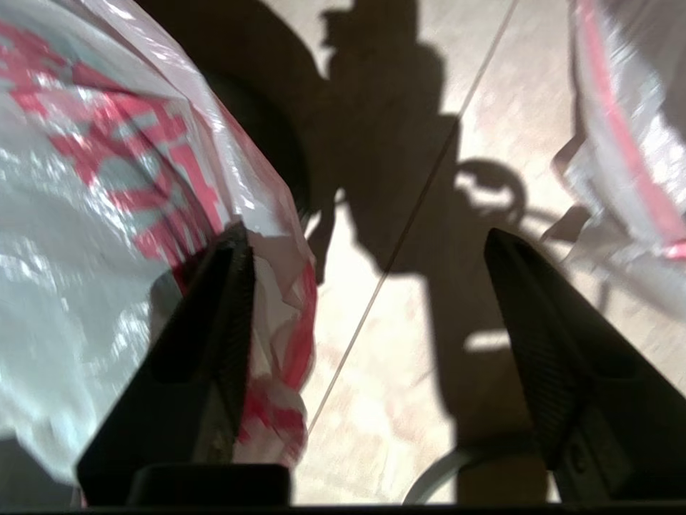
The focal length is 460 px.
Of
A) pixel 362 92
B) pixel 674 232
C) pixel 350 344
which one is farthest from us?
pixel 350 344

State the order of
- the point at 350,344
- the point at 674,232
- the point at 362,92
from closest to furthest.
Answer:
1. the point at 674,232
2. the point at 362,92
3. the point at 350,344

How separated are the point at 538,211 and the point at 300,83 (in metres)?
0.214

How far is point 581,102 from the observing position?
333 millimetres

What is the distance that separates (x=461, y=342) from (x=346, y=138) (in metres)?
0.204

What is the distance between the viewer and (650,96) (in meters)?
0.319

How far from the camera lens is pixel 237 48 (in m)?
0.352

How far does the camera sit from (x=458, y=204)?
0.372 meters

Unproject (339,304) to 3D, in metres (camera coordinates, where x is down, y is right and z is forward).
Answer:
(0.041, -0.004, 0.407)

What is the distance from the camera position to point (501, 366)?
0.412 m

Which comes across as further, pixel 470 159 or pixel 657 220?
pixel 470 159

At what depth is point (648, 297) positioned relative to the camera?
0.278 meters

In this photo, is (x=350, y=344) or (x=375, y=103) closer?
(x=375, y=103)

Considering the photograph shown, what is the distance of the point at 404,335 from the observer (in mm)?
411

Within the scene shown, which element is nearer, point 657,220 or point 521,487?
point 657,220

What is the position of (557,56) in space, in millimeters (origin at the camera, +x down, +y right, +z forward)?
(-147, 156, 336)

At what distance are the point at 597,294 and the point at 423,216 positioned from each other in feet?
0.531

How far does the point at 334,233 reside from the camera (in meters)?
0.388

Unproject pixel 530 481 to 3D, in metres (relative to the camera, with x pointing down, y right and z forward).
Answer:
(0.217, 0.182, 0.444)

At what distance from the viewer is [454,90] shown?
1.141 feet

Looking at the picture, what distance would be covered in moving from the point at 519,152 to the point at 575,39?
0.084 m

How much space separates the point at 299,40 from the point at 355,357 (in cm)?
27.1

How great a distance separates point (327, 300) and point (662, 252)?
0.815 feet
